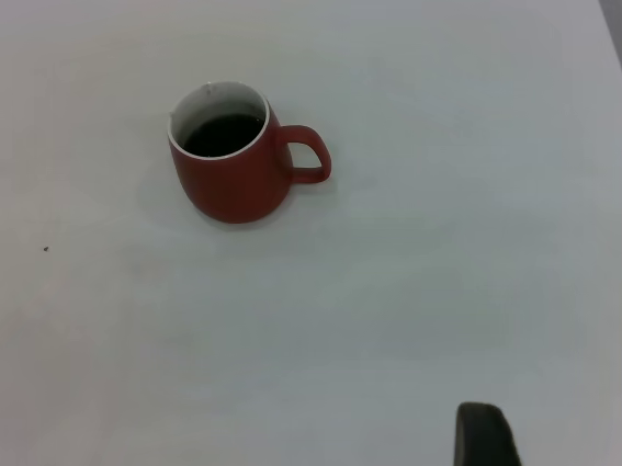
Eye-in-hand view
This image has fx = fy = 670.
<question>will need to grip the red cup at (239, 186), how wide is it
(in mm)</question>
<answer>93</answer>
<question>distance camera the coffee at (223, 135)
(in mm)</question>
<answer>581</answer>
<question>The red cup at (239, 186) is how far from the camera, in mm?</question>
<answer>529</answer>
